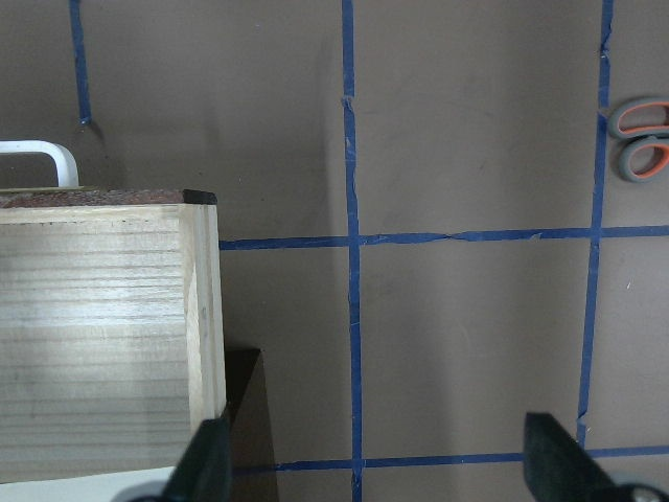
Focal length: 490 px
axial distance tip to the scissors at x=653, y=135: 12.5 in
